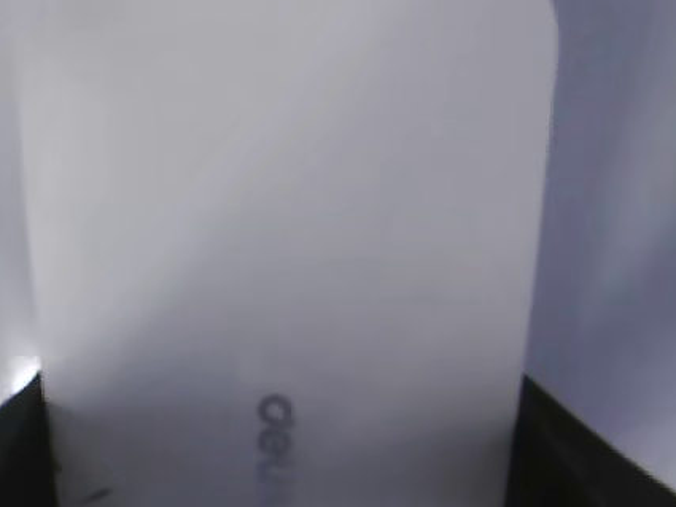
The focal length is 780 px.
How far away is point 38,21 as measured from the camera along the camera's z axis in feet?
0.291

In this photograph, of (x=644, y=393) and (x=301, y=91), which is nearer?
(x=301, y=91)

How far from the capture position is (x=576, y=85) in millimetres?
111

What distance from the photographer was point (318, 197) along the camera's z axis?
0.095 meters

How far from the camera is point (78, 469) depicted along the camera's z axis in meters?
0.103

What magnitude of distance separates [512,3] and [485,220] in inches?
0.98

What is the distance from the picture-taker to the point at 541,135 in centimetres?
9.3

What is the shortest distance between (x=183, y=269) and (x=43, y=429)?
1.05 inches

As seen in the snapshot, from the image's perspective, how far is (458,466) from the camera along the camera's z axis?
10.6cm

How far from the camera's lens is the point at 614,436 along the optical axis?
0.134m

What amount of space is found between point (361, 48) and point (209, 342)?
0.041 metres

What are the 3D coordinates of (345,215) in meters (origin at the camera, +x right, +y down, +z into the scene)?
(0.001, -0.005, 0.096)

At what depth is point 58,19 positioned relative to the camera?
0.291 ft

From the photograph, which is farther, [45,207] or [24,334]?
[24,334]

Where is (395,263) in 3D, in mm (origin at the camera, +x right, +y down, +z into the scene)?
(7, 1, 97)

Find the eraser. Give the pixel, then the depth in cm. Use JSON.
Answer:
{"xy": [288, 183], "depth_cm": 9.4}

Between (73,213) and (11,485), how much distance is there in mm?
32
